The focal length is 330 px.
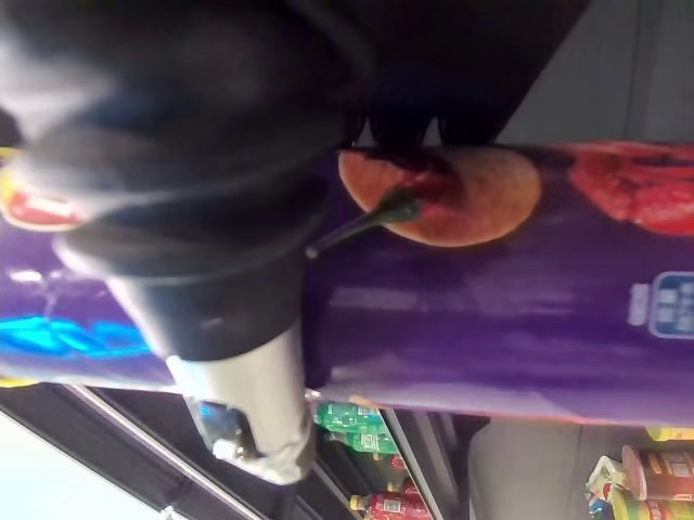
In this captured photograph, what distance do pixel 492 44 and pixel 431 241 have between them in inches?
1.58

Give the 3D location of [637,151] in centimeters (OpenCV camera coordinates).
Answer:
(6.9, -2.8, 7.5)

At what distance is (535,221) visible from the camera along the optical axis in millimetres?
71

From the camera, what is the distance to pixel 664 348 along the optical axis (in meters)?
0.065

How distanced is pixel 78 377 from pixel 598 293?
13.1 centimetres

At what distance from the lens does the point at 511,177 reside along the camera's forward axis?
0.243 ft

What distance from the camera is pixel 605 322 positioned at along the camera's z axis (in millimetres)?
66

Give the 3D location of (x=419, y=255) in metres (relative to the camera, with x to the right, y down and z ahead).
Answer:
(0.018, -0.004, 0.074)

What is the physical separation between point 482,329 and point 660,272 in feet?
0.117

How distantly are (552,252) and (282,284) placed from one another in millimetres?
56

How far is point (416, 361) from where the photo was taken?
0.076 metres

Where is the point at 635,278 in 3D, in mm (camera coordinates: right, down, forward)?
(59, 1, 65)

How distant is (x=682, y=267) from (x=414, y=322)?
0.053m

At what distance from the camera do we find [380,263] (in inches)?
2.94

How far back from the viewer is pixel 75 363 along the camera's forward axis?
3.51 inches

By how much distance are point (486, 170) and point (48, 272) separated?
11.0cm

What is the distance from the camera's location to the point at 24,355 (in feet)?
0.290

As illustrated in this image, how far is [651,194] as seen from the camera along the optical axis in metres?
0.068
